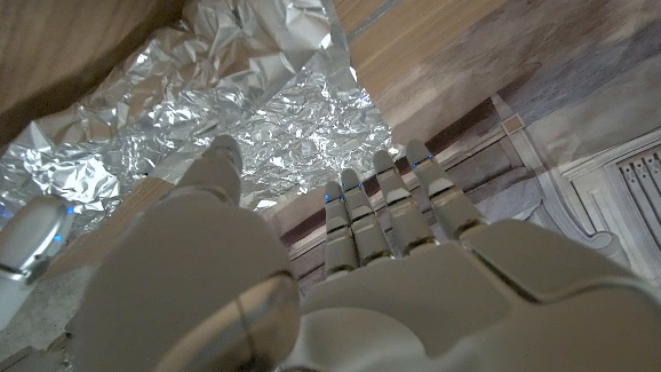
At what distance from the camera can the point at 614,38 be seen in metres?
0.38

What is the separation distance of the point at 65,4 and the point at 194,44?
0.193 feet

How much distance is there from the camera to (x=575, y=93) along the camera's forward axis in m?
0.40

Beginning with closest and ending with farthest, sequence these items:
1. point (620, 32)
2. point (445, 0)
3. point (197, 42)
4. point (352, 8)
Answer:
1. point (197, 42)
2. point (352, 8)
3. point (445, 0)
4. point (620, 32)

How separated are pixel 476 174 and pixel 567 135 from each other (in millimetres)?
140

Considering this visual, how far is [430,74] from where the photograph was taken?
0.50m

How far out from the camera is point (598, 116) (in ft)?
1.28

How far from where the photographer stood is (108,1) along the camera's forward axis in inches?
5.56

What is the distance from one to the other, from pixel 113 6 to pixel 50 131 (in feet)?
0.25

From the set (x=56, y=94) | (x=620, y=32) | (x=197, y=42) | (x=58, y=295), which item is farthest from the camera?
(x=58, y=295)

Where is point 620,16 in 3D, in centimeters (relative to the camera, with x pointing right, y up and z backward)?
(43.1, 23.0, -38.1)

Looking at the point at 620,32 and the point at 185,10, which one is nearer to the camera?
the point at 185,10

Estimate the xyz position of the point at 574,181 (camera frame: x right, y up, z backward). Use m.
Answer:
(0.400, 0.006, -0.412)

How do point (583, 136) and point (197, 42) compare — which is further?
point (583, 136)

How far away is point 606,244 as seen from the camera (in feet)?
1.37

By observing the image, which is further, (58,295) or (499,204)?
(58,295)

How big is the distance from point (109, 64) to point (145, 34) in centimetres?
3.4

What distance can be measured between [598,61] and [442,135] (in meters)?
0.24

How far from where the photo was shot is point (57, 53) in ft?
0.50

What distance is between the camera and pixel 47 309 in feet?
1.96

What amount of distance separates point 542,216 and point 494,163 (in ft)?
0.39

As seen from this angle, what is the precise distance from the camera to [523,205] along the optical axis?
1.463ft

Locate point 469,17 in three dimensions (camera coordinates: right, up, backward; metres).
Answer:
(0.229, 0.253, -0.425)
